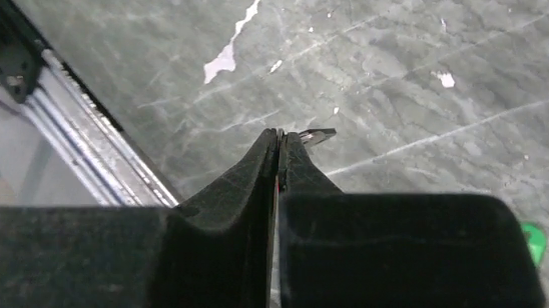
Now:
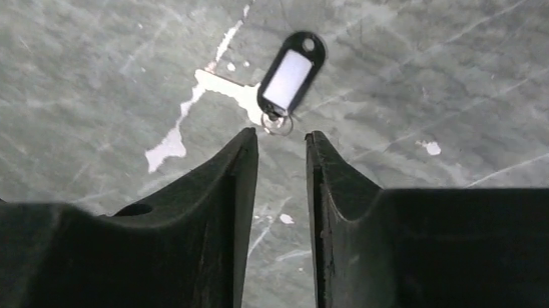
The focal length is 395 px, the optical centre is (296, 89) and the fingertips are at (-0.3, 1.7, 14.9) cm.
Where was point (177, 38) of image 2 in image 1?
out of view
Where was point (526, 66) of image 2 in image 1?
[544, 1]
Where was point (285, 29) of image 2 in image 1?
out of view
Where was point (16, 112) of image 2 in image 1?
[117, 23]
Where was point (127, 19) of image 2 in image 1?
out of view
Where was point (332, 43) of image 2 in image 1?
out of view
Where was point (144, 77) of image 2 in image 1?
out of view
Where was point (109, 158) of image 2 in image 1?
[177, 68]
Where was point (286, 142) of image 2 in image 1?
[316, 63]
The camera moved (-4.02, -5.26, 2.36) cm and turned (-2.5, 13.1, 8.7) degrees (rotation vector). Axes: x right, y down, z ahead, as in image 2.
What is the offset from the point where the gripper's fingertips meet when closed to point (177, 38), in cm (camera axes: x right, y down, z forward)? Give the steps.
Same point in image 1: out of view, so can't triangulate
Depth ≈ 20.7 cm
Right of the camera = (x - centre x) · depth / focal length = (177 - 296) · 20.7 / 395 = -6.2 cm
Down from the camera = (y - centre y) · depth / focal length = (38 - 89) · 20.7 / 395 = -2.7 cm
Offset = (right, down, depth) - fingertips = (-6.2, -2.7, 20.7) - (-0.3, 1.7, 14.9) = (-5.9, -4.4, 5.8) cm
If I closed now, would that point be between the fingertips? no
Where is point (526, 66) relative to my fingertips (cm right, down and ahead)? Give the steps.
Same point in image 1: (544, 1)
Lens distortion: small
Without the rotation = (544, 1) rotated by (2.5, -13.1, -8.7) degrees = (419, -34)
Parallax in x = 419 - 526 = -107 px
Pixels from centre = 419 - 296 = 123 px
Depth = (focal length · move right - pixels from centre · move ahead) / parallax = (395 · (-4.02) - 123 · 2.36) / (-107) = (-1587.9 - 290.28) / (-107) = -1878.18 / (-107) = 17.6 cm
Right of the camera = (x - centre x) · depth / focal length = (526 - 296) · 17.6 / 395 = 10.2 cm
Down from the camera = (y - centre y) · depth / focal length = (66 - 89) · 17.6 / 395 = -1.0 cm
Offset = (right, down, depth) - fingertips = (10.2, -1.0, 17.6) - (-0.3, 1.7, 14.9) = (10.5, -2.7, 2.7) cm
If I closed now, would that point be between the fingertips? no
